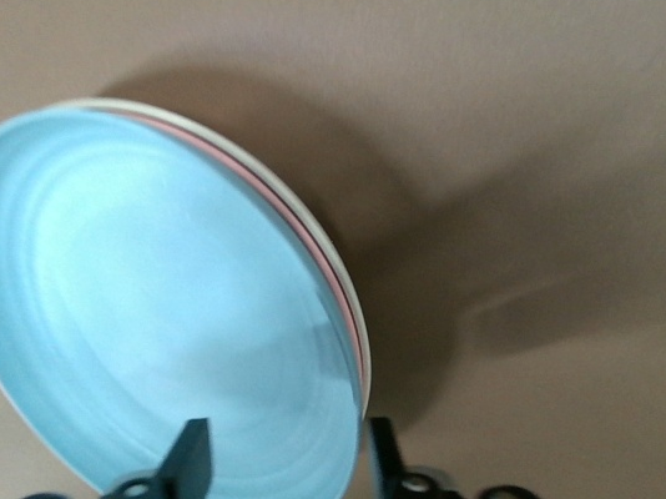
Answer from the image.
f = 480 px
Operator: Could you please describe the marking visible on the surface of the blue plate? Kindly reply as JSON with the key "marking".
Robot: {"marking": "faint concentric rings"}
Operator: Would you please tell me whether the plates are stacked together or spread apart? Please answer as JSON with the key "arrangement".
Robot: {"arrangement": "stacked together"}
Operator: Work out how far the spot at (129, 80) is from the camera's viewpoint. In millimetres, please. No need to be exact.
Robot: About 189 mm.
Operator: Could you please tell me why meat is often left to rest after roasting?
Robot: So it keeps its juices
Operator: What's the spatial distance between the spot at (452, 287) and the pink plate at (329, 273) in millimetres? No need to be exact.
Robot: About 47 mm.
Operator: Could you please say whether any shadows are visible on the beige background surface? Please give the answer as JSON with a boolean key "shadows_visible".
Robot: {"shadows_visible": true}
